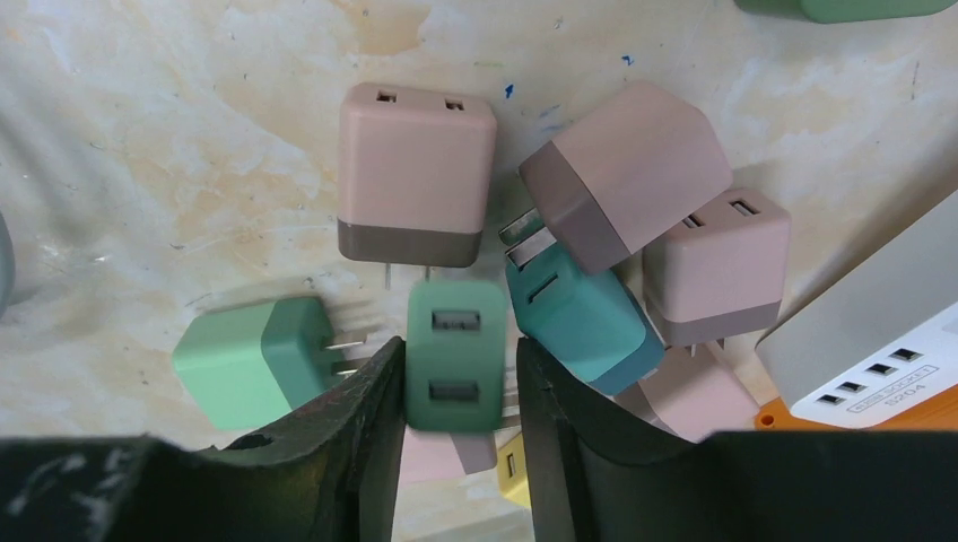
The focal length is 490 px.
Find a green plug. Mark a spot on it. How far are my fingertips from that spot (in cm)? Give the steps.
Where the fingertips would meet: pixel (466, 341), depth: about 14.9 cm
Green plug: pixel (456, 309), depth: about 13.1 cm
Forward = object depth - fingertip depth = 13.1 - 14.9 = -1.8 cm
Right of the fingertips: about -0.2 cm
Down from the fingertips: about -1.1 cm
Total distance = sqrt(forward^2 + right^2 + down^2) = sqrt((-1.8)^2 + (-0.2)^2 + (-1.1)^2) = 2.1 cm
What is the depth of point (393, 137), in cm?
12.2
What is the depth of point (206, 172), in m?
0.148
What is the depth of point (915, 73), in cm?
15.3
